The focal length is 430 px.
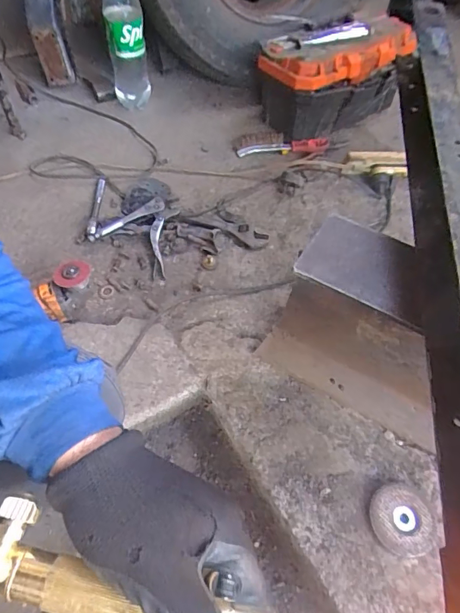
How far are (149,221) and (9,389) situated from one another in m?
0.695

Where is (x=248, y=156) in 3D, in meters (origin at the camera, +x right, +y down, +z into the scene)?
(0.047, -0.380, 1.094)

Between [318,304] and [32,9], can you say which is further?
[32,9]

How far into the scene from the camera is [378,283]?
1.719ft

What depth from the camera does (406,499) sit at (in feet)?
1.998

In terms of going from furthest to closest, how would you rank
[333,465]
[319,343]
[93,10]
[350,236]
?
[93,10], [319,343], [333,465], [350,236]

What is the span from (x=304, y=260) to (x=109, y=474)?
37.2cm

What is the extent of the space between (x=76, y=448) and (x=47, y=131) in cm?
107.5

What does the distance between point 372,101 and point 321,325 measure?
0.789 meters

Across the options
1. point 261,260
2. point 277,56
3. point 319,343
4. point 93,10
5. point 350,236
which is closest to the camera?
point 350,236

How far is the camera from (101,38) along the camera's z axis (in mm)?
1264

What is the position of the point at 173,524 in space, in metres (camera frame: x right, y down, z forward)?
(-0.030, 0.118, 0.233)

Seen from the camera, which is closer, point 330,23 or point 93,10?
point 330,23

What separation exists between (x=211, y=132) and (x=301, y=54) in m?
0.291

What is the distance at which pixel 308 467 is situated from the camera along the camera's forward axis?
63.9 centimetres

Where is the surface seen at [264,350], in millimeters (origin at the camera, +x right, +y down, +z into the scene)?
(60, 76, 746)

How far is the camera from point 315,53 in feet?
3.266

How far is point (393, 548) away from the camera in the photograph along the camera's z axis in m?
0.579

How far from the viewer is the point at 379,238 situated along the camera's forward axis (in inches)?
22.74

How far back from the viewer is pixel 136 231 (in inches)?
35.41

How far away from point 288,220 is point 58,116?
68.6 centimetres

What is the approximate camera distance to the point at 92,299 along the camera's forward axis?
2.689 ft

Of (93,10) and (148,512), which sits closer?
(148,512)
